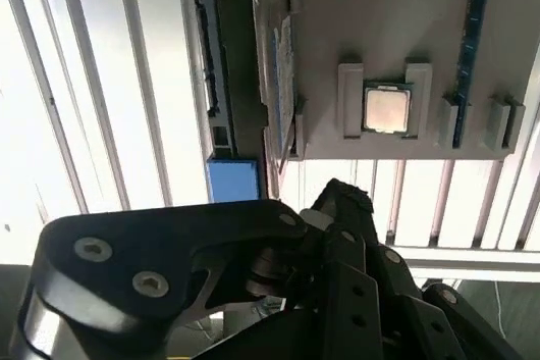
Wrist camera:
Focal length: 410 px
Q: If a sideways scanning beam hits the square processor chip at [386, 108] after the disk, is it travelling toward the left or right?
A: Right.
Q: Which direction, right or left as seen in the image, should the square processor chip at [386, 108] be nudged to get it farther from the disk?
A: Right.
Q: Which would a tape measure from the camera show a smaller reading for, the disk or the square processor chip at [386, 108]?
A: The disk.
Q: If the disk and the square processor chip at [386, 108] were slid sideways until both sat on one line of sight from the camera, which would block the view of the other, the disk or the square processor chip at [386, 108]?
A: The disk.
